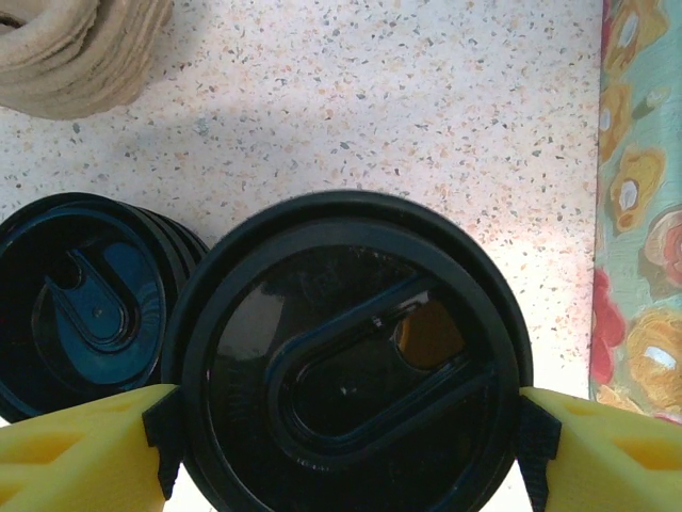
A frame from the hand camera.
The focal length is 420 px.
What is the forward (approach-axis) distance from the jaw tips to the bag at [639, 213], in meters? 0.100
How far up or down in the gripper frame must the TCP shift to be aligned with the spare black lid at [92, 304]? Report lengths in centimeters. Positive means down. 2.1
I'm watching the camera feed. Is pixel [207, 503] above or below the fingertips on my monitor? below
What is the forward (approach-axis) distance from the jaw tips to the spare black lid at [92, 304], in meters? 0.070
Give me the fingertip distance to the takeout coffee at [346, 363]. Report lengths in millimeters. 13
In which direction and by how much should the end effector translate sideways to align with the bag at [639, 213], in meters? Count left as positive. -0.125
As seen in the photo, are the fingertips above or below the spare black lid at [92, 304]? below
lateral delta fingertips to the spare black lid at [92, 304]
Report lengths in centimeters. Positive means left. 10.3
